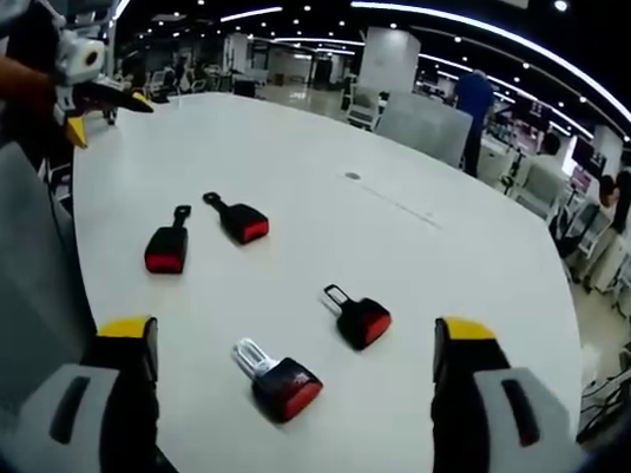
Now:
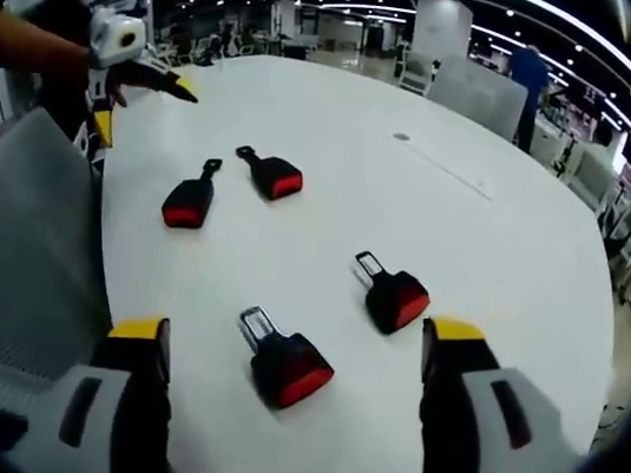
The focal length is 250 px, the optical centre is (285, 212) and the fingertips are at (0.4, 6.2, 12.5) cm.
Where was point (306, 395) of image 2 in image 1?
[302, 408]
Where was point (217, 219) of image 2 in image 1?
[195, 265]
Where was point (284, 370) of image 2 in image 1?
[281, 389]
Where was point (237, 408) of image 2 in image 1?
[245, 427]
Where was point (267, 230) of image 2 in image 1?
[241, 273]
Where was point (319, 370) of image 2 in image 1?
[310, 386]
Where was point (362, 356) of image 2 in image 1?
[341, 371]
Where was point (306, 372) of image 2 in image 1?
[300, 388]
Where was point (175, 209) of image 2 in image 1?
[156, 256]
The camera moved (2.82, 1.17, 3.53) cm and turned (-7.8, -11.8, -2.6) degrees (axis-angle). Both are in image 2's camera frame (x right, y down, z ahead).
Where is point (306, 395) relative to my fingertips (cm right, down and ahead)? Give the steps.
In image 1: (302, 408)
Lens distortion: noticeable, but triangulation still works here
Without the rotation = (302, 408) rotated by (7.8, 11.8, 2.6) degrees = (343, 365)
Parallax in x = 343 - 306 = 37 px
Pixels from centre = 343 - 285 = 58 px
Depth = (focal length * move right - pixels from centre * move ahead) / parallax = (250 * 2.82 - 58 * 3.53) / 37 = (705 - 204.74) / 37 = 500.26 / 37 = 13.5 cm
Right of the camera: about 1.4 cm
Down from the camera: about 12.4 cm
Offset = (right, down, depth) - fingertips = (1.4, 12.4, 13.5) - (0.4, 6.2, 12.5) = (1.0, 6.2, 1.0) cm
Between the fingers? no
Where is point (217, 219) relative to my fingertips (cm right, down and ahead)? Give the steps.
In image 1: (195, 265)
Lens distortion: too large to triangulate
Depth by eye: about 29.4 cm
Right of the camera: about -8.2 cm
Down from the camera: about 0.9 cm
Offset = (right, down, depth) - fingertips = (-8.2, 0.9, 29.4) - (0.4, 6.2, 12.5) = (-8.6, -5.3, 16.9) cm
Between the fingers? no
